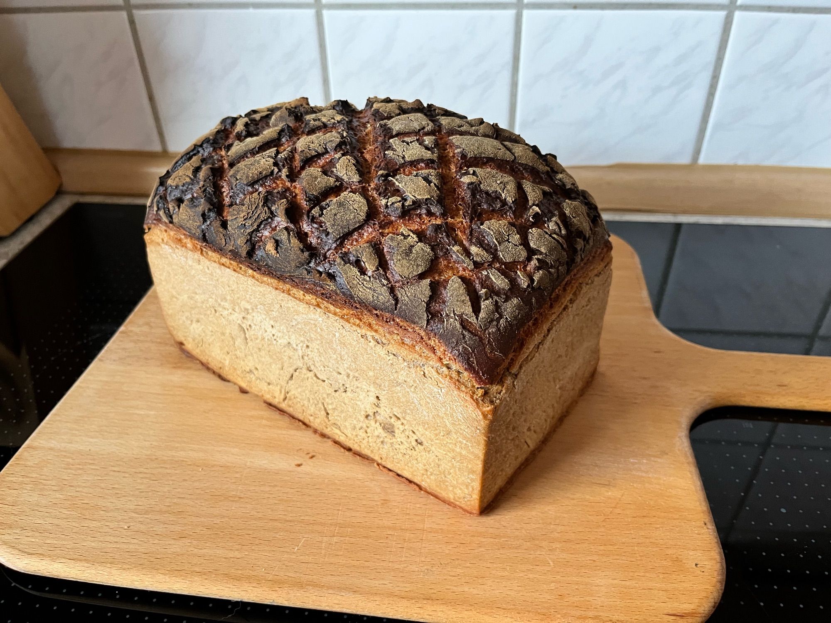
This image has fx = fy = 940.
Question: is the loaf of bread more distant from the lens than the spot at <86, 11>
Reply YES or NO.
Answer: NO

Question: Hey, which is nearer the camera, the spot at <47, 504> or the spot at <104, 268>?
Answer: spot at <47, 504>

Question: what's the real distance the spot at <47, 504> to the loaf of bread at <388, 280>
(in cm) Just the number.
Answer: 22.9

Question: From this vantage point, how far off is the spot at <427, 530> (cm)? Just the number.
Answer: 51.2

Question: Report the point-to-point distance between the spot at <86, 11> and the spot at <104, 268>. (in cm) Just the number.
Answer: 20.0

